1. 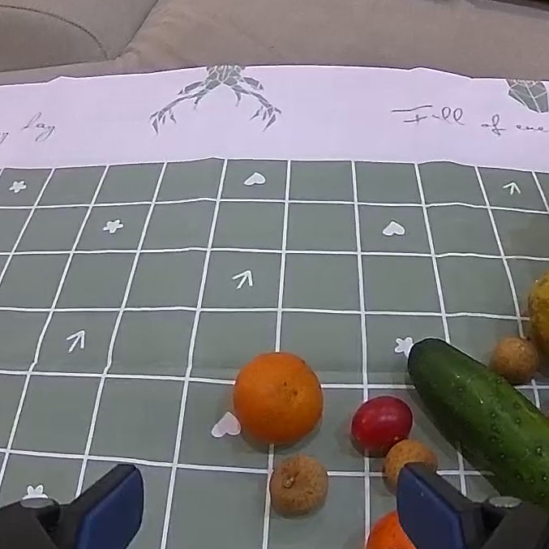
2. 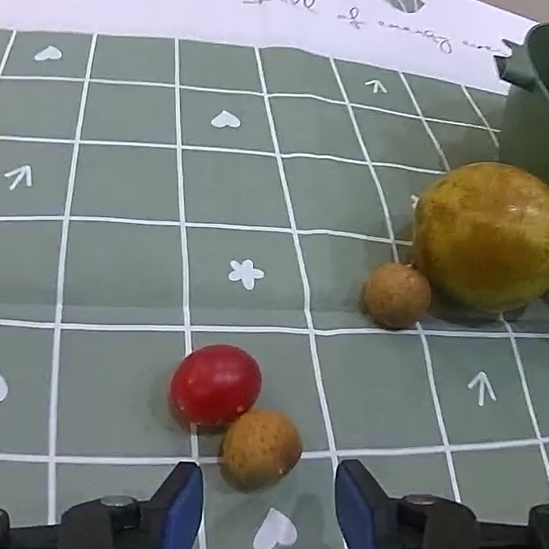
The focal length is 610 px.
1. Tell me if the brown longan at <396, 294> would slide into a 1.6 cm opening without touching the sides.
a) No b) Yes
a
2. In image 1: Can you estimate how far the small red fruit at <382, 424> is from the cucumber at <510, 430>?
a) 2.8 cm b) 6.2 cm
b
